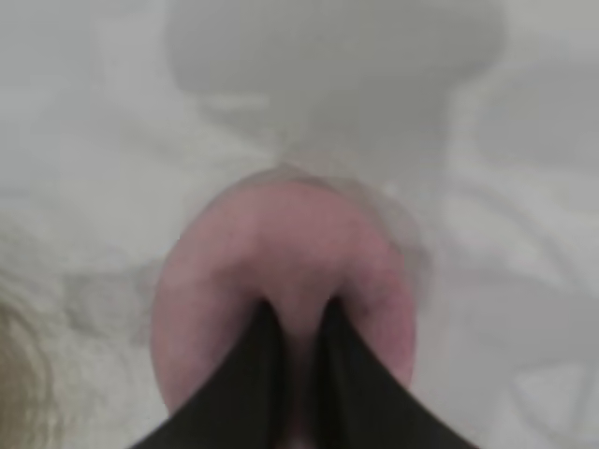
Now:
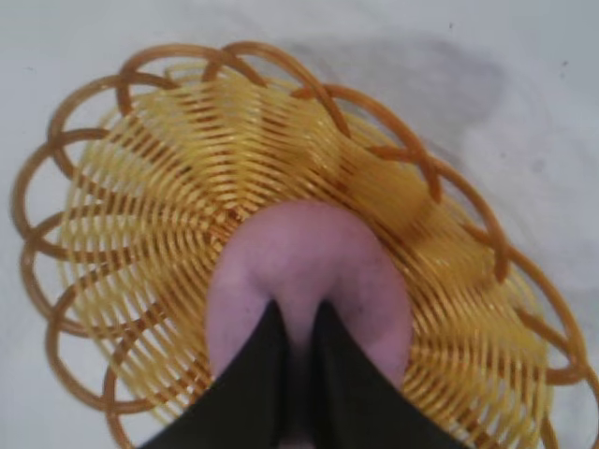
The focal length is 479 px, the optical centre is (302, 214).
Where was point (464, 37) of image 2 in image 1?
out of view
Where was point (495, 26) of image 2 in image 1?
out of view
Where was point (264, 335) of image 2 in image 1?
on the gripper
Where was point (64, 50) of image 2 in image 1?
out of view
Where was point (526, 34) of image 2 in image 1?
out of view
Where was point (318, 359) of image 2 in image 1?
on the gripper
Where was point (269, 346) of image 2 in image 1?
on the gripper
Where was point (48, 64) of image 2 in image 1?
out of view
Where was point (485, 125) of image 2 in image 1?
out of view
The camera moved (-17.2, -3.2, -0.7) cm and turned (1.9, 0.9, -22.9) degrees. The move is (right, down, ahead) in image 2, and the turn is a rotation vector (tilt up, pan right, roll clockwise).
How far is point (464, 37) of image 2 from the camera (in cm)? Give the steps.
Same point in image 1: out of view, so can't triangulate
Estimated depth ≈ 16.8 cm
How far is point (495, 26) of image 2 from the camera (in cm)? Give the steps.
Same point in image 1: out of view, so can't triangulate
Estimated depth ≈ 16.6 cm
